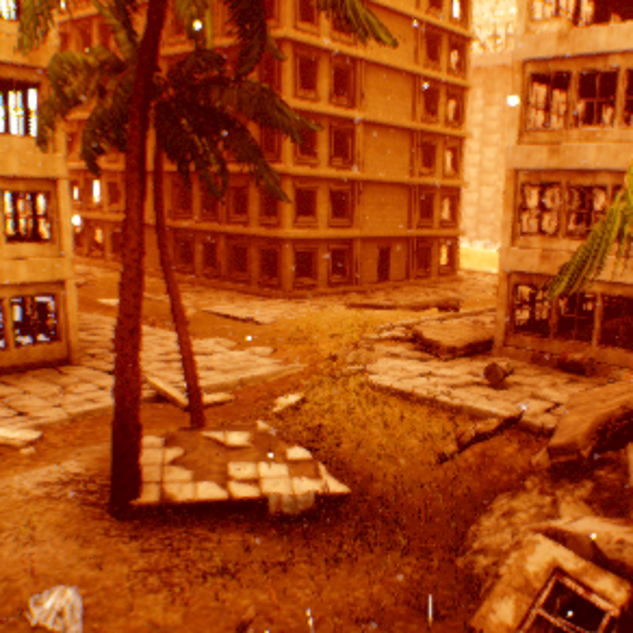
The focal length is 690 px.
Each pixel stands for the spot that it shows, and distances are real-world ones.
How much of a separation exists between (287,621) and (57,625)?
107 inches

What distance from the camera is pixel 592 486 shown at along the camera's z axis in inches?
454

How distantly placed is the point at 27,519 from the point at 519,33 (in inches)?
683

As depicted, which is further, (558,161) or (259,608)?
(558,161)

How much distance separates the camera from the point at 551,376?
1890cm

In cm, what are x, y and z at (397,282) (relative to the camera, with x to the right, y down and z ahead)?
(517, -194, 4192)

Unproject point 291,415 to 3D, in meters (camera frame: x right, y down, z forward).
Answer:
(-0.47, 2.39, 16.71)

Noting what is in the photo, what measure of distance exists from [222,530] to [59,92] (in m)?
8.03

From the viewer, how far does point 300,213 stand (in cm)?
4245

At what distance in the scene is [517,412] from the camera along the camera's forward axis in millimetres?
14407

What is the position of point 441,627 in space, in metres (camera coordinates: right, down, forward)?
(1.67, 4.12, 8.75)

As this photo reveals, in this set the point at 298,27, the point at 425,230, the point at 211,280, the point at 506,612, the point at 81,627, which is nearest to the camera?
the point at 506,612

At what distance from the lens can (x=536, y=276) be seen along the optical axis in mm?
20166

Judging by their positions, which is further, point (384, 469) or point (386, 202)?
point (386, 202)

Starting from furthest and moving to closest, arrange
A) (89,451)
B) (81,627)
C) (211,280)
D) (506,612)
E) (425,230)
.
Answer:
(425,230)
(211,280)
(89,451)
(81,627)
(506,612)

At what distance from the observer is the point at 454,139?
44557mm

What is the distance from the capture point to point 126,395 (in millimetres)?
12030

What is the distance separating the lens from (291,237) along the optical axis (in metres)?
35.8

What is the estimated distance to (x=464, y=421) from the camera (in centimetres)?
1548

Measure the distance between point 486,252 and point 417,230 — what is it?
732 inches

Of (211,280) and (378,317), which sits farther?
(211,280)

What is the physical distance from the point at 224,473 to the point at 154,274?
32.9 m

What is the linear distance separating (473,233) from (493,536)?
2595 inches
